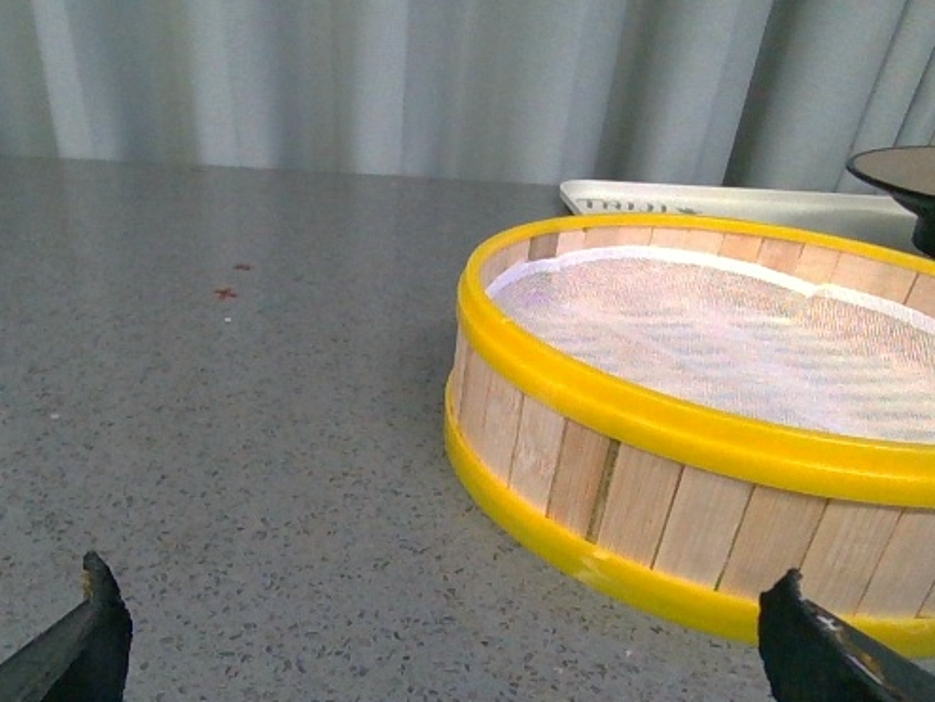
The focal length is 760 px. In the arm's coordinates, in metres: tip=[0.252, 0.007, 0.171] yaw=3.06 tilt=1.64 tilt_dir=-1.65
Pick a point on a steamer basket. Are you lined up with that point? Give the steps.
Steamer basket: pixel (680, 506)
Where the gripper would land, going straight down: below the image
Gap right in the image ≈ 0.076 m
Gap up in the image ≈ 0.094 m
Image right, in the arm's axes = (cos(yaw), sin(yaw)) = (cos(3.06), sin(3.06)) = (-0.997, 0.082)
Image up, in the arm's axes = (-sin(yaw), cos(yaw)) = (-0.082, -0.997)
Move = gap right * image right + gap up * image up = 0.076 * (-0.997, 0.082) + 0.094 * (-0.082, -0.997) = (-0.083, -0.087) m
Goal = tip + move = (0.252, 0.007) + (-0.083, -0.087) = (0.169, -0.080) m
Length of the move = sqrt((-0.083)^2 + (-0.087)^2) = 0.120 m
Lined up (within 0.02 m)? 0.120 >= 0.02, so no
